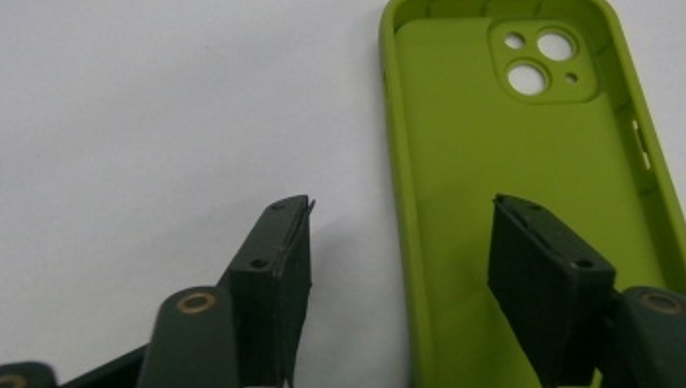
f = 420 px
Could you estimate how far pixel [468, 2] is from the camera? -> Around 140 millimetres
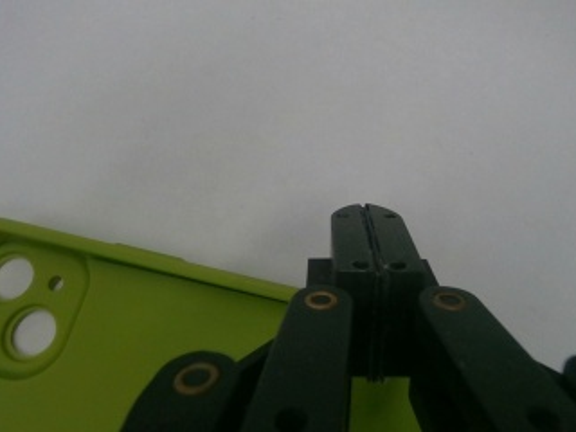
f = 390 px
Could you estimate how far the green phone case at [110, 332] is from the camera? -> Around 115 millimetres
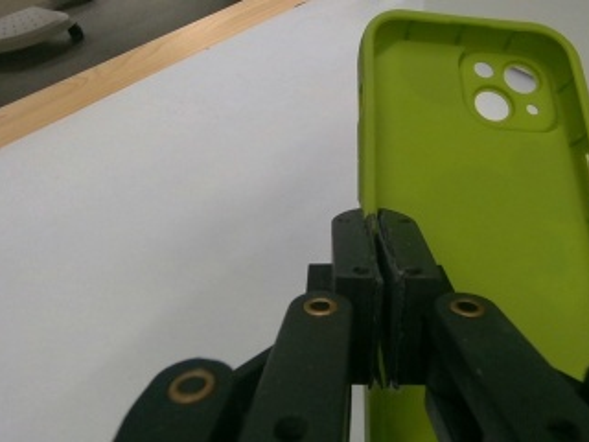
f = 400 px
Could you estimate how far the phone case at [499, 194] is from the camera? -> Around 104 millimetres
